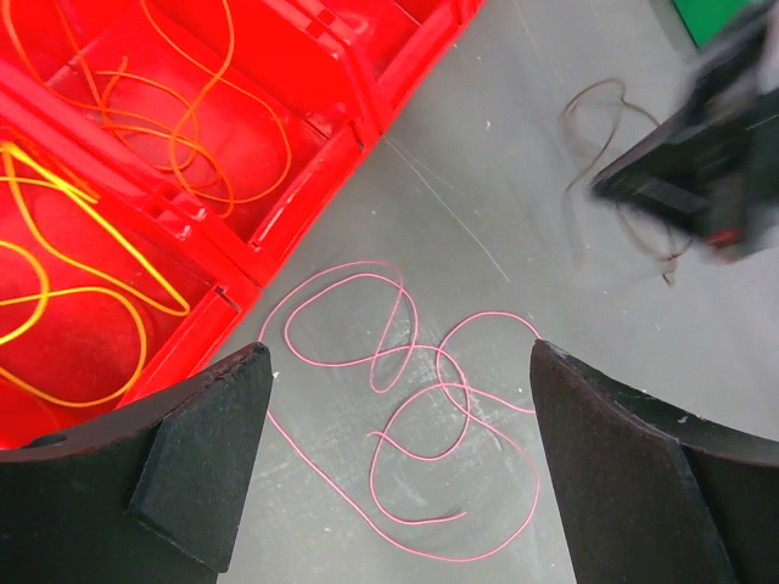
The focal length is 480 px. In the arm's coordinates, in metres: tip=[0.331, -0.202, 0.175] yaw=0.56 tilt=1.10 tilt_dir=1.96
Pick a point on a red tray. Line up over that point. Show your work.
Red tray: pixel (77, 355)
Where the gripper would land: (324, 371)
Error right in the image ≈ -0.137 m
Error up in the image ≈ 0.007 m
Image right, in the arm's axes = (cos(yaw), sin(yaw)) = (cos(0.56), sin(0.56)) = (0.847, 0.531)
Image up, in the arm's axes = (-sin(yaw), cos(yaw)) = (-0.531, 0.847)
Move = error right × image right + error up × image up = -0.137 × (0.847, 0.531) + 0.007 × (-0.531, 0.847) = (-0.120, -0.067) m
Goal = tip + move = (0.331, -0.202) + (-0.120, -0.067) = (0.211, -0.269) m
Length of the move = √((-0.120)² + (-0.067)²) = 0.137 m
Already lined up (within 0.02 m)? 0.137 ≥ 0.02, so no
